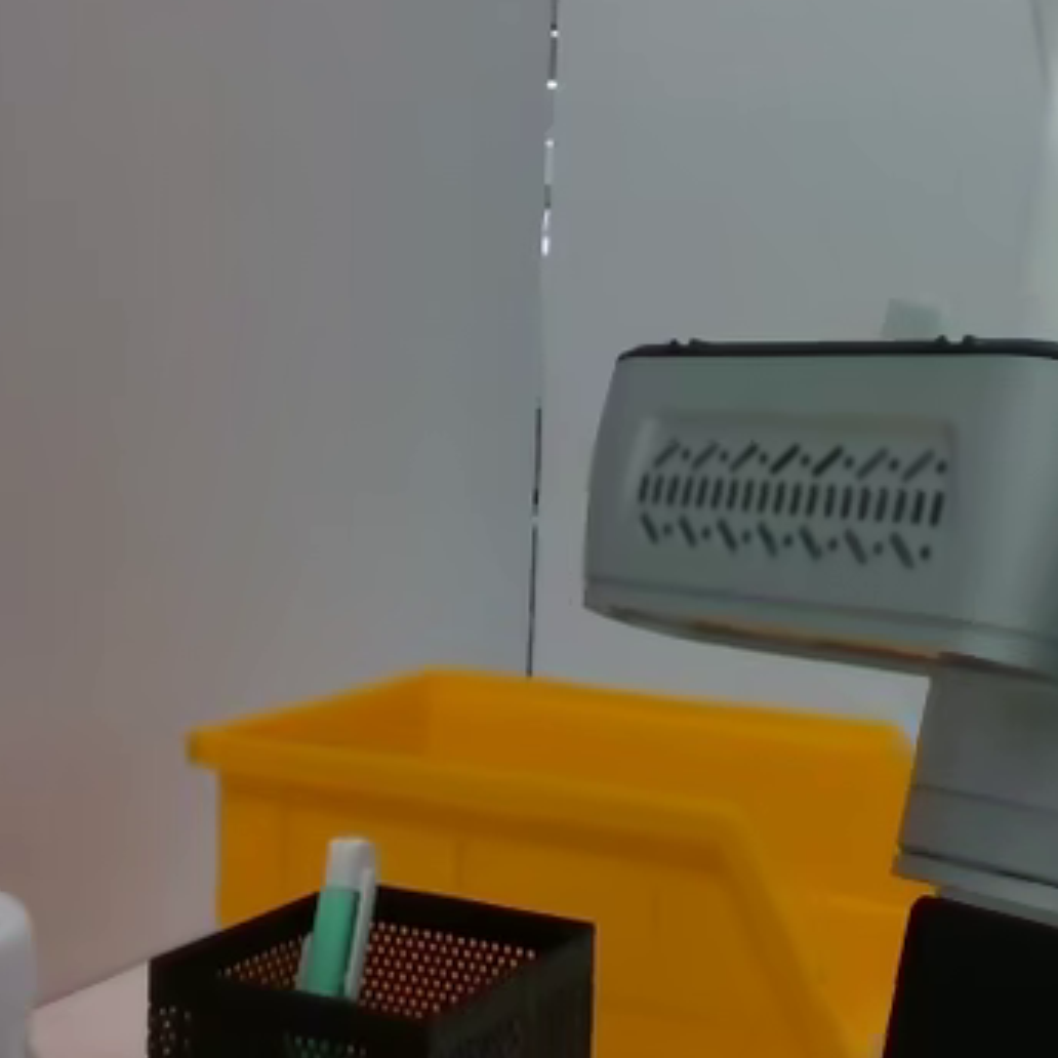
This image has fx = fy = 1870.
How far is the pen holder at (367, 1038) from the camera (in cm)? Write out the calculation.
Physical span ≈ 9.5 cm
Edges: (152, 1034), (588, 1034)
Span in the image = 588 - 152 = 436 px
Depth = focal length · physical span / span in the image = 1870 · 9.5 / 436 = 40.7 cm
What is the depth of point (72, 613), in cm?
68.4
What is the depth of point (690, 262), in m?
0.96
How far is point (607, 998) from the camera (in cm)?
52.3
